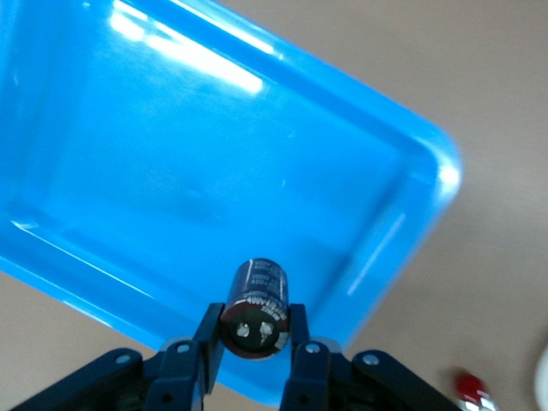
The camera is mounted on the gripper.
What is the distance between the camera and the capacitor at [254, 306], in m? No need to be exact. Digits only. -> 0.14
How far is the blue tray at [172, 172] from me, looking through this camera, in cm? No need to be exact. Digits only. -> 27
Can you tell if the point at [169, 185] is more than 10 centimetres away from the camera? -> Yes.
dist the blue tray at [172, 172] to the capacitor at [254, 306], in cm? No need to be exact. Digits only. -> 17
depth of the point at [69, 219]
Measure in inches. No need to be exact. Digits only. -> 11
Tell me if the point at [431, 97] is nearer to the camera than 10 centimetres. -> No.
